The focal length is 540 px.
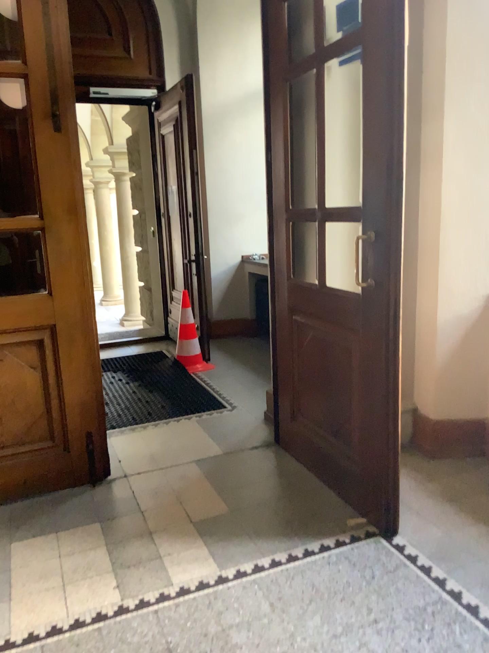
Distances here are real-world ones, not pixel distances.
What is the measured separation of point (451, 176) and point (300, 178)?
2.61ft

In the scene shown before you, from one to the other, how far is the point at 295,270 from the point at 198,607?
176 centimetres

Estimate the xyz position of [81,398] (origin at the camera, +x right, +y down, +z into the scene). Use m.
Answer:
(-0.87, 0.42, 2.89)

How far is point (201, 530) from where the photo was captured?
2.48 metres

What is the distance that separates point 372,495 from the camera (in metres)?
2.51

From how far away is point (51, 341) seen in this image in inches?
109

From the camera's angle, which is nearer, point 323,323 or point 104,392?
point 323,323

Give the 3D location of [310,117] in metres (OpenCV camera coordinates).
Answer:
(0.35, -1.06, 2.83)

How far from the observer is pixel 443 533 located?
241 cm

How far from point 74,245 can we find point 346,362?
1488mm

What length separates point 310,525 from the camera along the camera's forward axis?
2.49 meters

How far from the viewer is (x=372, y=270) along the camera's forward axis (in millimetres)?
2289

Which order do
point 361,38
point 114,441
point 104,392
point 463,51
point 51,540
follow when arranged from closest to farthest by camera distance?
point 361,38, point 51,540, point 463,51, point 114,441, point 104,392

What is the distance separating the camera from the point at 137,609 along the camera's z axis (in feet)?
6.61

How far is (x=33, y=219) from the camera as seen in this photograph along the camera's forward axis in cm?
266

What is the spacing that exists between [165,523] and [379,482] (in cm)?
102

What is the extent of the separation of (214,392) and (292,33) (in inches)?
105

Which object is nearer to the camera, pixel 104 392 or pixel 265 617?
pixel 265 617

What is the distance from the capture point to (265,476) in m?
2.98

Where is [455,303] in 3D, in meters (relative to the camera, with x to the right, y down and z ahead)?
(1.17, -0.09, 2.97)

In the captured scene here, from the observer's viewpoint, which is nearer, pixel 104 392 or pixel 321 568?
pixel 321 568

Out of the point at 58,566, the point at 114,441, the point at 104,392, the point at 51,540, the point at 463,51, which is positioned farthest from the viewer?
the point at 104,392

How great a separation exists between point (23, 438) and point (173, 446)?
0.96 m
